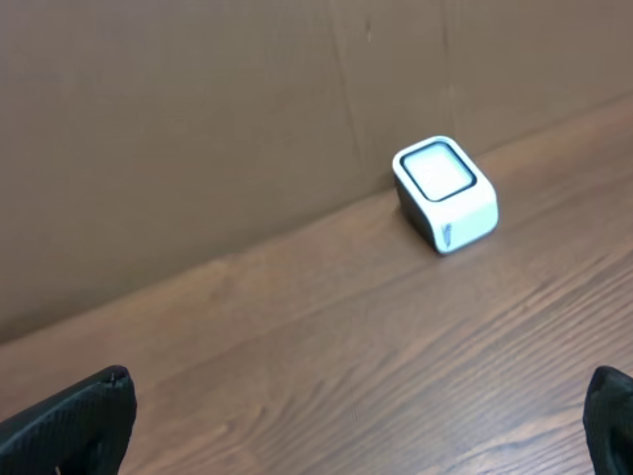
Query: How far away from the viewer does the spot at <417, 108> sit?
A) 178.3 centimetres
B) 58.2 centimetres
C) 101.9 centimetres
Result: B)
Query: Distance of the spot at <110, 409> from the lens?
A) 12.6 centimetres
B) 9.0 centimetres
Result: B)
Query: Tell me the distance between the spot at <508, 298> and the spot at <232, 359>.
A) 14.3 centimetres
B) 6.6 centimetres
C) 31.1 centimetres
D) 3.0 centimetres
Result: C)
Query: Depth to the spot at <36, 52>, please.
A) 45.4 centimetres
B) 72.7 centimetres
Result: A)
Query: Using depth, how far is the spot at <110, 409> from the spot at <417, 108>?
A) 26.2 centimetres
B) 265.2 centimetres
C) 122.5 centimetres
D) 56.6 centimetres
Result: D)
